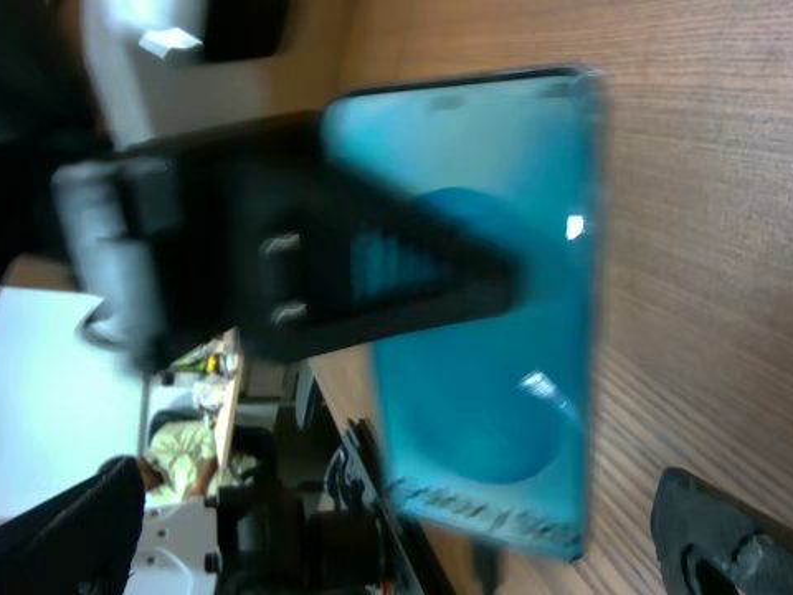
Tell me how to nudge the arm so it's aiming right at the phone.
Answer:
Right by 19mm and up by 52mm
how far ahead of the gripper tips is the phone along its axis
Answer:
Approximately 53mm
